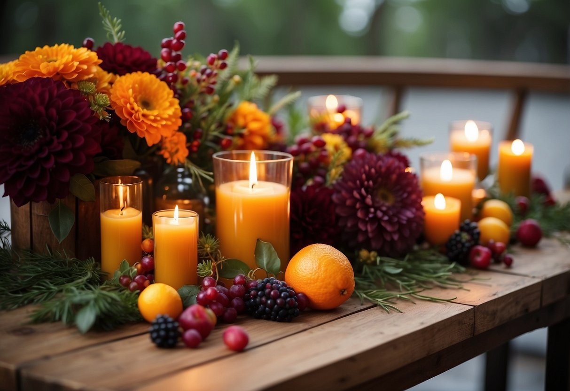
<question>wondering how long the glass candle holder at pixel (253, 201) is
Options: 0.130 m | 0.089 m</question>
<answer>0.130 m</answer>
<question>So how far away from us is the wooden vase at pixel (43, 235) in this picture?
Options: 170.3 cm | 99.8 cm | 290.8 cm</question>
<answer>99.8 cm</answer>
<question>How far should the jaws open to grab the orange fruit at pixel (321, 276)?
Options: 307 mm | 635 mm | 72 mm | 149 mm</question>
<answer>72 mm</answer>
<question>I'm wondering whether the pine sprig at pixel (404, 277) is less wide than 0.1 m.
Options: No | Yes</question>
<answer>Yes</answer>
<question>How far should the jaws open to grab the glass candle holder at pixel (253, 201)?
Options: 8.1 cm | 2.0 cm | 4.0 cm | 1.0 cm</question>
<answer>8.1 cm</answer>
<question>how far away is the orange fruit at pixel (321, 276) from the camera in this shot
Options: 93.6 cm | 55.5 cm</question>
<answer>93.6 cm</answer>
